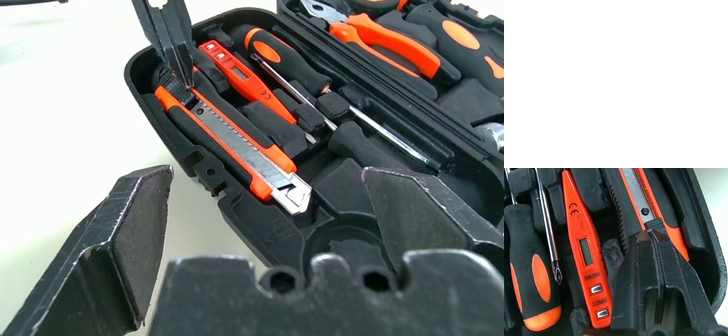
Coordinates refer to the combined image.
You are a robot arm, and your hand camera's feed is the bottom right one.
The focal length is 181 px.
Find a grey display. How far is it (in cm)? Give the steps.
Pixel: (586, 252)
Edges: (582, 239), (589, 265)
Apparent size = sqrt((589 - 582)^2 + (265 - 239)^2) = 27 px
Actual size: about 1.7 cm
Distance = focal length * actual size / apparent size = 181 * 1.7 / 27 = 11.4 cm
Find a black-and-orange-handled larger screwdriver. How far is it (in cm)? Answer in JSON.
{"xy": [527, 267], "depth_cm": 10.9}
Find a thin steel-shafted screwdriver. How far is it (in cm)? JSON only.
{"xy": [545, 224], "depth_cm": 12.0}
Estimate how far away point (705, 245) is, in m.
0.103
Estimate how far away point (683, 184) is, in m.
0.113
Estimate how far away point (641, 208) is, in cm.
11.3
